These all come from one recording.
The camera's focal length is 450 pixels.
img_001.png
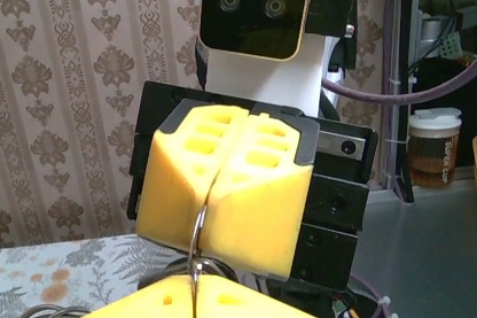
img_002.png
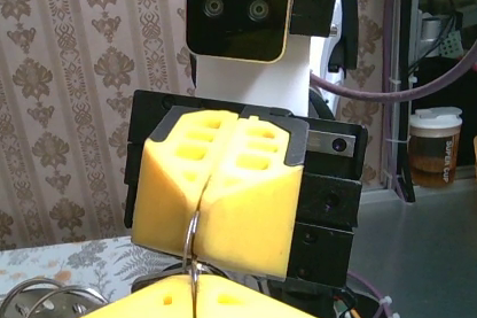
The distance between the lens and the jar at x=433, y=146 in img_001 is 0.788 metres.
